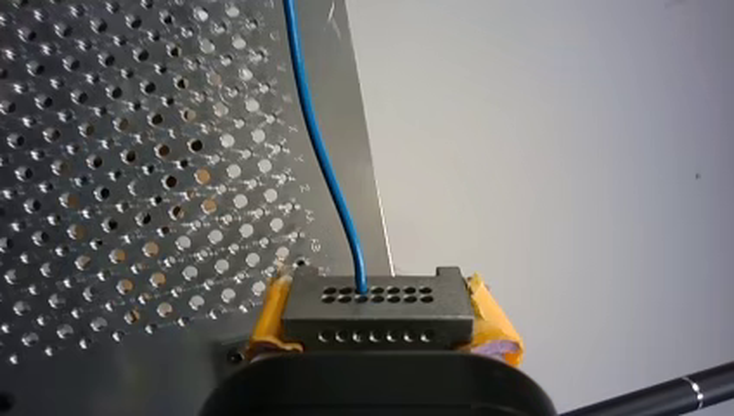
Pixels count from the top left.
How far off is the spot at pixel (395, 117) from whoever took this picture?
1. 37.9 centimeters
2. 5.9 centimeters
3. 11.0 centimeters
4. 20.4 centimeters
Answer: 1. 37.9 centimeters
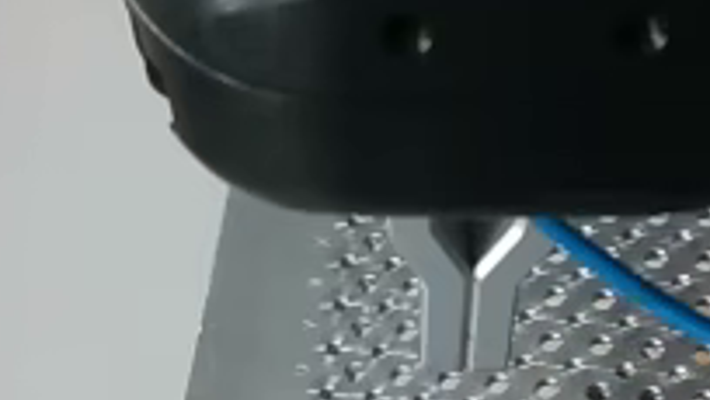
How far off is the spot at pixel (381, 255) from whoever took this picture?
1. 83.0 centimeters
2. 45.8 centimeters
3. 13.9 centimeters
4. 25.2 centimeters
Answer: 2. 45.8 centimeters
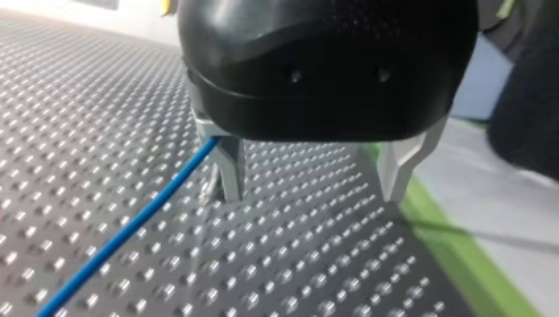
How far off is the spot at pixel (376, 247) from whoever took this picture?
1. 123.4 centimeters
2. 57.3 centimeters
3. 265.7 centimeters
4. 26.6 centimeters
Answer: 4. 26.6 centimeters
